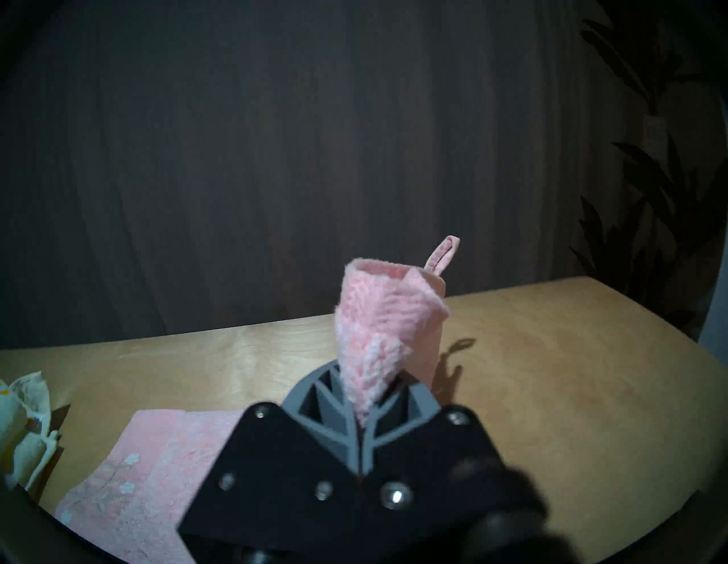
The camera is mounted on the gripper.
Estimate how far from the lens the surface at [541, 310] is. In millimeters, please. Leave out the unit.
338
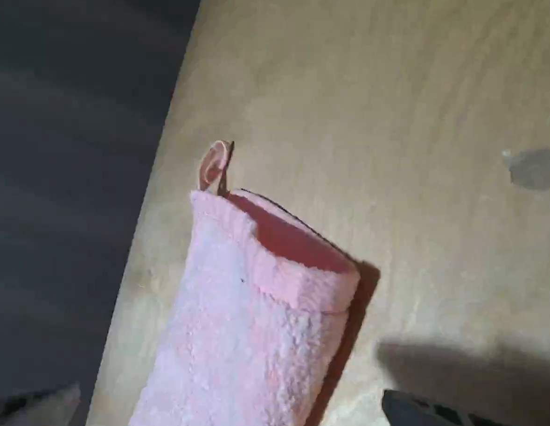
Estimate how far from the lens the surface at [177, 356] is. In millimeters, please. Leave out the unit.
293
